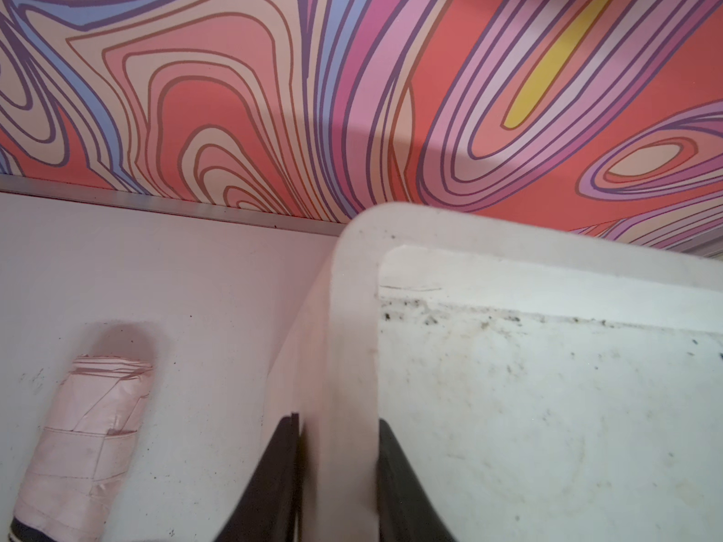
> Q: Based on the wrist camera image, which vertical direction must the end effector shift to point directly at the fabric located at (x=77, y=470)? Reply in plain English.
Head down to aim at the fabric located at (x=77, y=470).
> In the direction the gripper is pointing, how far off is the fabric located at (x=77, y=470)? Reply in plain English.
7.8 centimeters from the fingertips.
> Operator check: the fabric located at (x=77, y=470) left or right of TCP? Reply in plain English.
Confirmed: left.
